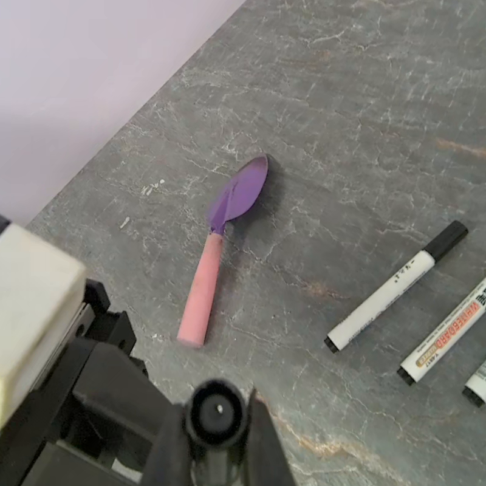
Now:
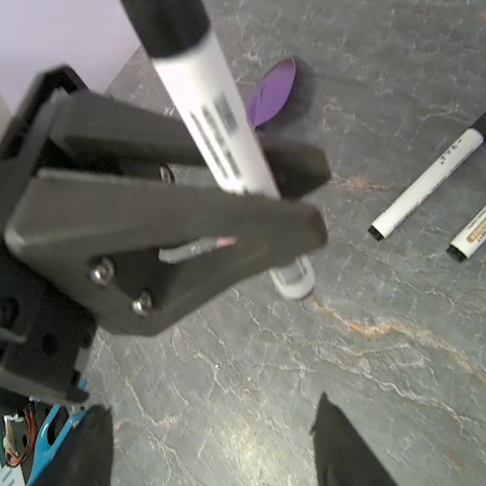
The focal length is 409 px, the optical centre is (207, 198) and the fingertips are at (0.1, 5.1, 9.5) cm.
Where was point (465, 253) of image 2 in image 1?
[413, 377]
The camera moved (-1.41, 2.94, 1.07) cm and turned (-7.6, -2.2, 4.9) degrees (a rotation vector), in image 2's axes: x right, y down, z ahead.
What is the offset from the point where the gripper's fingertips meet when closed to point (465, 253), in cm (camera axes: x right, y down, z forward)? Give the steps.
Same point in image 1: (413, 377)
Lens distortion: small, but non-square pixels can throw off triangulation
Depth ≈ 27.5 cm
Right of the camera ≈ 17.3 cm
Down from the camera ≈ 3.5 cm
From the fingertips = (right, down, depth) - fingertips = (17.3, 3.5, 27.5) - (0.1, 5.1, 9.5) = (17.2, -1.6, 18.0) cm
If I closed now, would that point be between the fingertips? no
